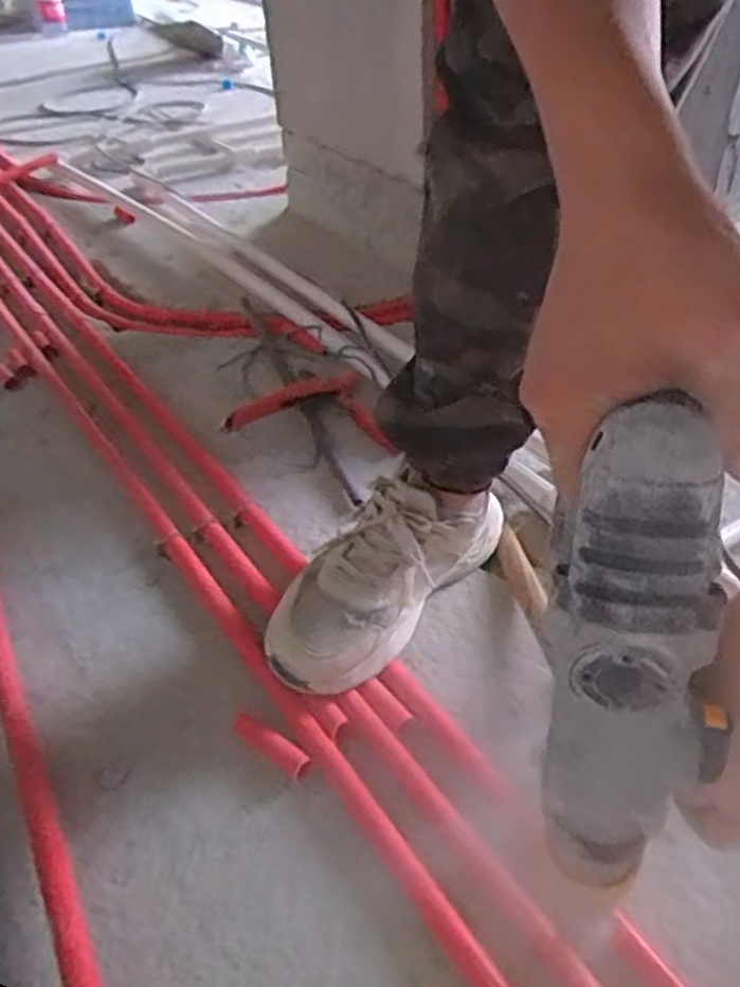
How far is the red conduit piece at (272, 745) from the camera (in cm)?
61.7
